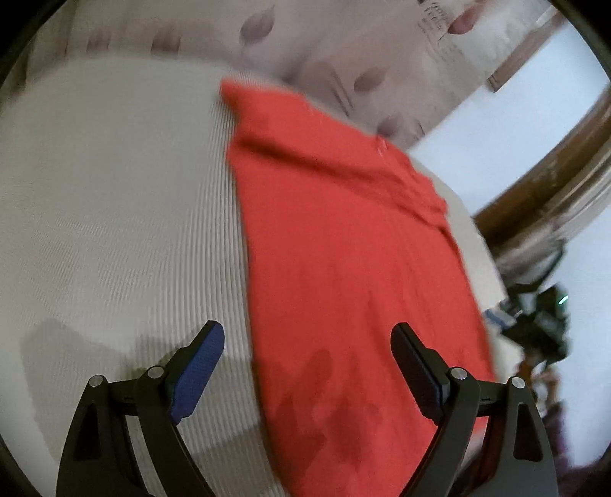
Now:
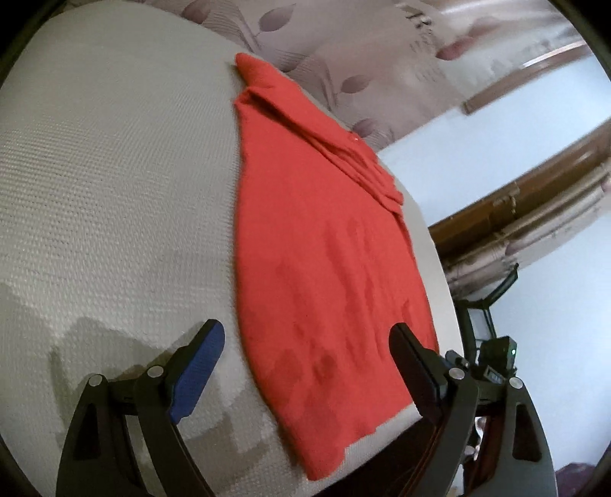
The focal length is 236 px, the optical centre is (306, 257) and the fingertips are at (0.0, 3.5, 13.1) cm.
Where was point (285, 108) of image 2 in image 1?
[291, 141]
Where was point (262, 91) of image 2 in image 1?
[259, 127]
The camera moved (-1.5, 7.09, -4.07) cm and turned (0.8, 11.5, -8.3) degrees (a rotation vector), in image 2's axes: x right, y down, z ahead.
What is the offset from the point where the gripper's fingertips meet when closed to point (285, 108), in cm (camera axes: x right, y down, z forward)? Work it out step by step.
Match in image 1: (291, 141)
Lens distortion: too large to triangulate
Depth by eye ≈ 25.6 cm
Right of the camera ≈ -2.7 cm
Down from the camera ≈ -19.0 cm
Offset = (right, down, depth) − fingertips = (-2.7, -19.0, 25.6) − (0.0, 3.5, 13.1) = (-2.7, -22.5, 12.5) cm
Between the fingers? no
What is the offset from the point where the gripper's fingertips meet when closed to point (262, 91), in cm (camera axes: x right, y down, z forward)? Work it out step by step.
Match in image 1: (259, 127)
Lens distortion: too large to triangulate
Depth by eye ≈ 23.0 cm
Right of the camera ≈ -5.2 cm
Down from the camera ≈ -20.1 cm
Offset = (right, down, depth) − fingertips = (-5.2, -20.1, 23.0) − (0.0, 3.5, 13.1) = (-5.2, -23.6, 9.9) cm
Between the fingers? no
